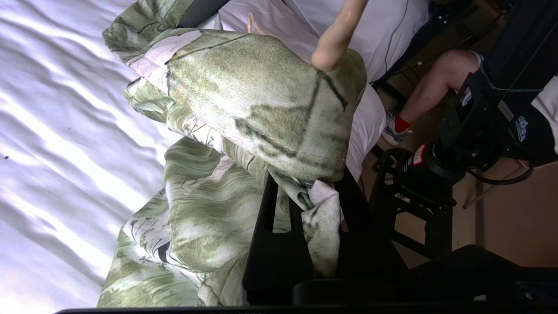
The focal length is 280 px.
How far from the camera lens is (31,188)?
27.3 cm

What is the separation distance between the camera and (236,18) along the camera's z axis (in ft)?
1.687

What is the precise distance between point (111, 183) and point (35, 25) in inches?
9.15

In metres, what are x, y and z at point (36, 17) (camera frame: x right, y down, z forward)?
(-0.305, -0.181, 0.355)

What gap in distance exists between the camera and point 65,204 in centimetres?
27.8

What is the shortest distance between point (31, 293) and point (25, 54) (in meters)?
0.268

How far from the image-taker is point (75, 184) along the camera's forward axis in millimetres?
291

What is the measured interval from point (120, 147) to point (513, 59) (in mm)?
459

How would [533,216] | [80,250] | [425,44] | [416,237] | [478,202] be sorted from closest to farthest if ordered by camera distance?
[80,250] → [416,237] → [425,44] → [533,216] → [478,202]

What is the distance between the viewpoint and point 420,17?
3.501 ft

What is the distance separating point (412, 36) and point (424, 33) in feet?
0.166

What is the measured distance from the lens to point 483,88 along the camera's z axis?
1.161 ft

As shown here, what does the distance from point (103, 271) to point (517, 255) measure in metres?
1.646

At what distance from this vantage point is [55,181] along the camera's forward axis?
0.284 metres

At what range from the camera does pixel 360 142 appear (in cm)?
54.1

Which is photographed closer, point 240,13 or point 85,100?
point 85,100

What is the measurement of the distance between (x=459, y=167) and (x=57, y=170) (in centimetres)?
53.0

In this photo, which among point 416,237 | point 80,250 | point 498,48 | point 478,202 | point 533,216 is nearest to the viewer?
point 80,250

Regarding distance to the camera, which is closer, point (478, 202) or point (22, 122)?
point (22, 122)

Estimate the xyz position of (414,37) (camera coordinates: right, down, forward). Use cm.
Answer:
(54.8, -49.6, 112.5)

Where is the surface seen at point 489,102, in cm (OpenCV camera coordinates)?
(26.7, -7.3, 35.2)

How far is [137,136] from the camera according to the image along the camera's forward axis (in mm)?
343

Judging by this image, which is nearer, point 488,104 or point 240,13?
point 488,104
